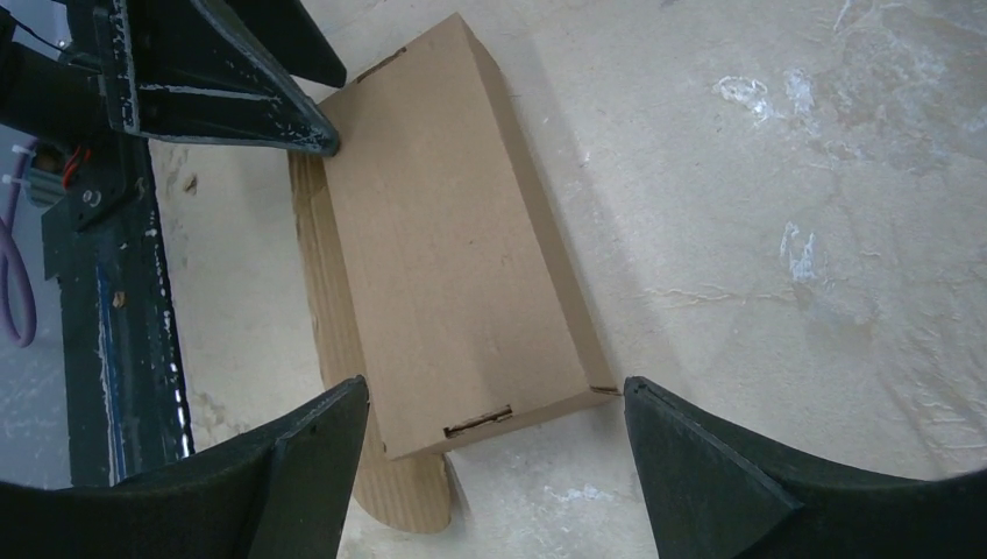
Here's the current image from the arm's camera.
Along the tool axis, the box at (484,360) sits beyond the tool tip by 3 centimetres.
